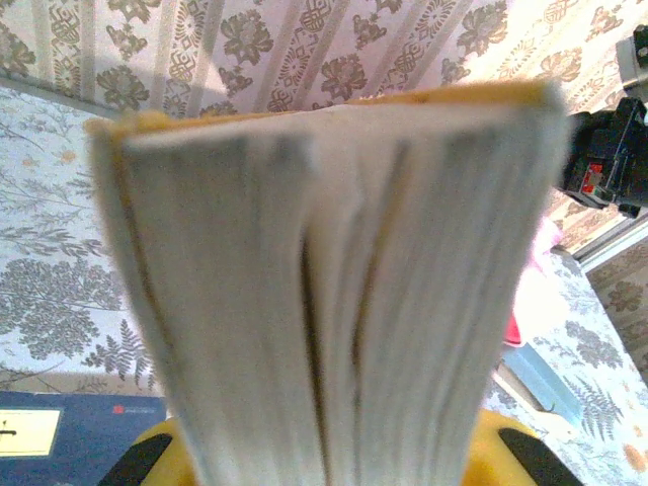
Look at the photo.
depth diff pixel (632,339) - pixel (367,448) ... 29.1 inches
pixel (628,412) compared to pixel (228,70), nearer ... Pixel (228,70)
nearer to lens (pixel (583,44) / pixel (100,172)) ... Pixel (100,172)
